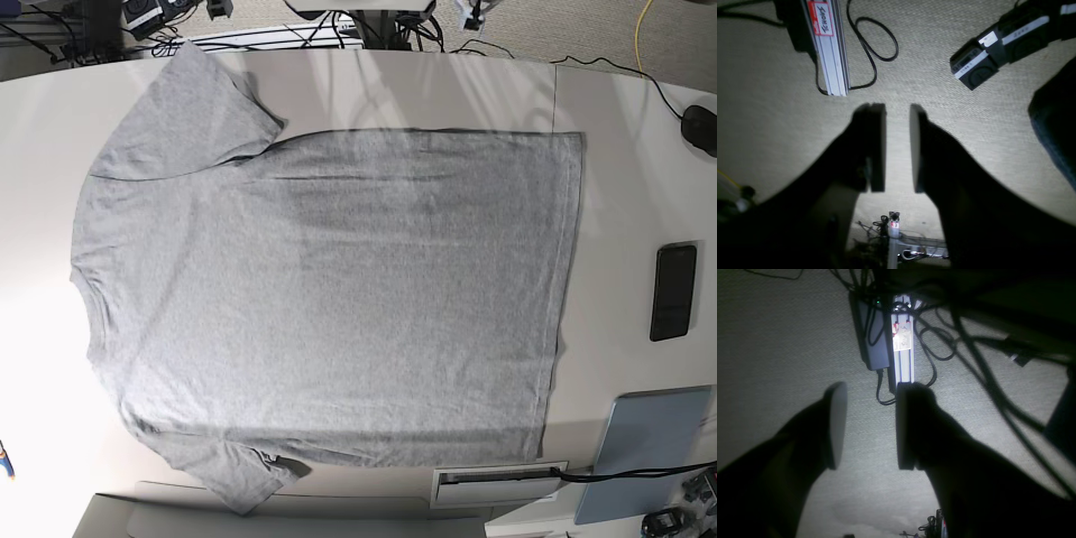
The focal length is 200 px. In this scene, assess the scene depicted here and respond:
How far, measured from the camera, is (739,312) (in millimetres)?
516

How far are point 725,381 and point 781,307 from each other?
312 mm

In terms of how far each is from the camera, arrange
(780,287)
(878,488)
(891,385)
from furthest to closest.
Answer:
(878,488)
(891,385)
(780,287)

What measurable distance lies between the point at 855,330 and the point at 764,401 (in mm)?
397

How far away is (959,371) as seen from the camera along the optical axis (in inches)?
28.83

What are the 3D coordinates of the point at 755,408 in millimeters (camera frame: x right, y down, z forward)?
(-496, 16, 668)

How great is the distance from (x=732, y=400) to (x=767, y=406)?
0.112 meters

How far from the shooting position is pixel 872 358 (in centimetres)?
61.0

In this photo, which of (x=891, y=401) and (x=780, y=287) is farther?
(x=891, y=401)

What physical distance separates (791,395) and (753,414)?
0.169 m

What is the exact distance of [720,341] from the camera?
541 mm

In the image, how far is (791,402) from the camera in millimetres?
682

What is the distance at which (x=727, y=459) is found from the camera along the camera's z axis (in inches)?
30.17

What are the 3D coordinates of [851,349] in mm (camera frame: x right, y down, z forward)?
(-142, -170, 623)

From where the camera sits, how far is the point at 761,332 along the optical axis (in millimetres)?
550

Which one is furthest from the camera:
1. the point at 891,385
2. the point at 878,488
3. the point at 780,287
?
the point at 878,488

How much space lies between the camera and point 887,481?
994 millimetres

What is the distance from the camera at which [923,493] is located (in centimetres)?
108.8

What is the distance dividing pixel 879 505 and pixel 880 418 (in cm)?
59.0

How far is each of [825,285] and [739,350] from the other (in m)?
0.321

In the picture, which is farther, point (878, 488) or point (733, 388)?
point (878, 488)

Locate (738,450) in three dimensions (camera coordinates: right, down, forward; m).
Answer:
(-0.633, 0.188, 0.752)

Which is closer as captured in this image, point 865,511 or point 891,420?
point 891,420
